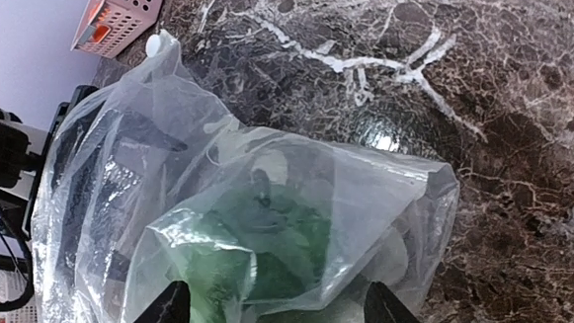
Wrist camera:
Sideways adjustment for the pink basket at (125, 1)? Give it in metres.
Estimate: 0.198 m to the left.
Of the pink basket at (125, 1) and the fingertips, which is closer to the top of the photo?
The pink basket at (125, 1) is closer to the top edge than the fingertips.
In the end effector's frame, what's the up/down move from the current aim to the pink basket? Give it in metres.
The pink basket is 0.068 m up.
